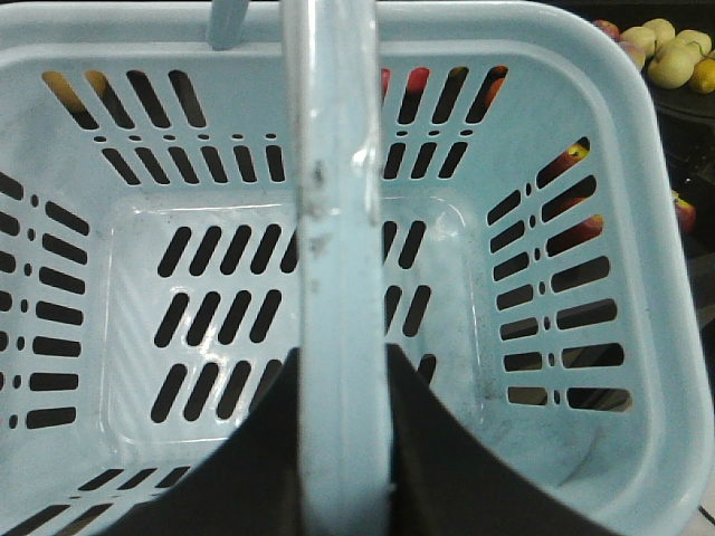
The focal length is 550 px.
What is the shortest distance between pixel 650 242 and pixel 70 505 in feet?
0.852

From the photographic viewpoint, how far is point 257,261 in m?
0.340

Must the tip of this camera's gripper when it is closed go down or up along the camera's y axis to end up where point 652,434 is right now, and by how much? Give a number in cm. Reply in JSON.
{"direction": "down", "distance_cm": 3.5}

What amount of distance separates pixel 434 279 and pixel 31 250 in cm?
21.8

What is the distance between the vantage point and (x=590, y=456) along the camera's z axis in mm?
211

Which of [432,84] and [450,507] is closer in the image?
[450,507]

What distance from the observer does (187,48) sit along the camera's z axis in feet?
0.689

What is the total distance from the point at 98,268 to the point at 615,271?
0.269 metres

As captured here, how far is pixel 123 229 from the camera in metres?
0.336

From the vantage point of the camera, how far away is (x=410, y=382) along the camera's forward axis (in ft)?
0.321

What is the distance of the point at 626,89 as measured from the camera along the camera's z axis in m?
0.207

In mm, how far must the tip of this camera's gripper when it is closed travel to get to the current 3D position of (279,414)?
35

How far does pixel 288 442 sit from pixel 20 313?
23.4 centimetres

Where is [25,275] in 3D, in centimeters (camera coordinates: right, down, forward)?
(-15.3, 1.5, 26.7)

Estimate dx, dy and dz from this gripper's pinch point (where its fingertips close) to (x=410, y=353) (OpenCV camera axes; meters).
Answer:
(0.040, 0.037, 0.215)

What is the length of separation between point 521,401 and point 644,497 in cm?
11.6

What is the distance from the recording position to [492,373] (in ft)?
1.047

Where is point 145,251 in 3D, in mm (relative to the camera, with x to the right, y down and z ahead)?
(-120, 5, 335)

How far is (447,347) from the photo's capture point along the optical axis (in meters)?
0.333

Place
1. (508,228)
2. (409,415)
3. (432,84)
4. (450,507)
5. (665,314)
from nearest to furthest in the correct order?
(450,507) → (409,415) → (665,314) → (432,84) → (508,228)

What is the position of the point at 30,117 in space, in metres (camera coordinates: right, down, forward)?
(-0.133, -0.054, 0.237)

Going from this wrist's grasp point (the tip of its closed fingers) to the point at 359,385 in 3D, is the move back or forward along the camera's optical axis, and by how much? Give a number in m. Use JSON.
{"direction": "back", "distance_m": 0.039}

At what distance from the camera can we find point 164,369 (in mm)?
319

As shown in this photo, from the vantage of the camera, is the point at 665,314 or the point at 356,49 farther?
the point at 665,314

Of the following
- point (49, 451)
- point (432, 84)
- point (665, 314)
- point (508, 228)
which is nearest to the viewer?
point (665, 314)

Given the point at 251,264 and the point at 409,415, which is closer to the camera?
the point at 409,415

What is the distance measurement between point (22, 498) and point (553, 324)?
0.247 m
